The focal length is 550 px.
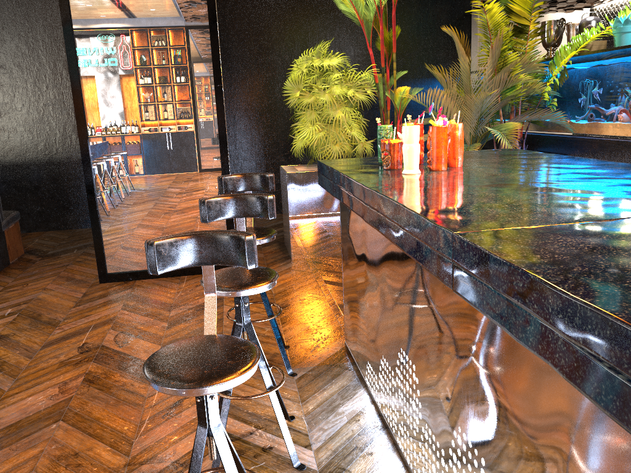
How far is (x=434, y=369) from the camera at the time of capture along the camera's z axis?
5.98 feet

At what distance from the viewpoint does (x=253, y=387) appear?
117 inches

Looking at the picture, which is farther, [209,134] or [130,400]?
[209,134]

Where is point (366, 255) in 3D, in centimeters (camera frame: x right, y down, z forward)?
(25, 9, 265)

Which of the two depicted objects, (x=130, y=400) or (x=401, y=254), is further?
(x=130, y=400)

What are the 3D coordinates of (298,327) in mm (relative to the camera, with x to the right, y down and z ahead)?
(-117, 625, 3761)

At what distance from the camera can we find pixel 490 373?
140 centimetres

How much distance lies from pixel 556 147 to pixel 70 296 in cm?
499

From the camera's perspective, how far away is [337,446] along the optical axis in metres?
2.42

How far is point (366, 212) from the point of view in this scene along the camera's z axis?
6.85ft

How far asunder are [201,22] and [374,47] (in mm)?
3545

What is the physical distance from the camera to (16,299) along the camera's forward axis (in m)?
4.66

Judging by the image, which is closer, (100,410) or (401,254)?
(401,254)

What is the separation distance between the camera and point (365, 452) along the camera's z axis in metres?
2.37

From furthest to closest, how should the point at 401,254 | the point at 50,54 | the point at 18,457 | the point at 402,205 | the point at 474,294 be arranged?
the point at 50,54 → the point at 18,457 → the point at 401,254 → the point at 402,205 → the point at 474,294

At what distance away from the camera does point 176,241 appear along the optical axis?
164 cm

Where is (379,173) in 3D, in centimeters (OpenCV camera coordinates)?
(29, -28, 245)

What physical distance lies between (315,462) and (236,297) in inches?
30.7

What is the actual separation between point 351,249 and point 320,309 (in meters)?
1.18

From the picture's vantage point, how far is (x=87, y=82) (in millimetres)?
4618

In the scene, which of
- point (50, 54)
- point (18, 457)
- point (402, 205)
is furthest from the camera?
point (50, 54)

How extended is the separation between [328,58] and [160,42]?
5.20 ft

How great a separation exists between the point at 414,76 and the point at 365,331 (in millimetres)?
5788
